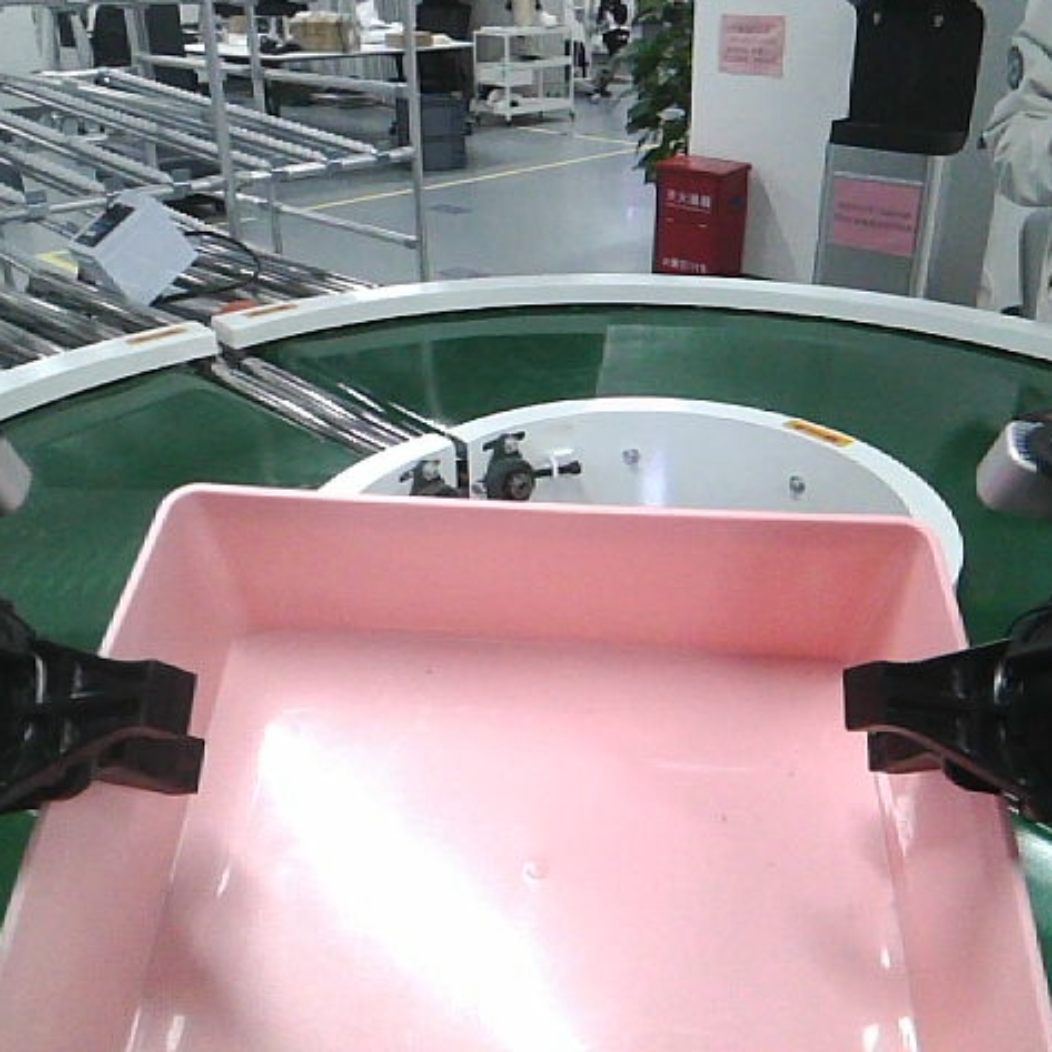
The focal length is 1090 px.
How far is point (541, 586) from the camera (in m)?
0.498
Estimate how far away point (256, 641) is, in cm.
52.1
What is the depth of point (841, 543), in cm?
46.8
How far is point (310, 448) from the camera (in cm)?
127.8
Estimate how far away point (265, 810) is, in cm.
47.2
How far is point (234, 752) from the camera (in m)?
0.488
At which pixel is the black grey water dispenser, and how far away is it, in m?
(912, 183), 3.246 m
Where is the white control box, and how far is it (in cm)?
(136, 250), 191.1 cm
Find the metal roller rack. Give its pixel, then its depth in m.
(221, 152), 2.348 m
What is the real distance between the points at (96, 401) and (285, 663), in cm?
104.0
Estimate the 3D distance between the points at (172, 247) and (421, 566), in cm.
170.2
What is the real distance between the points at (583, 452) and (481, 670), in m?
0.786
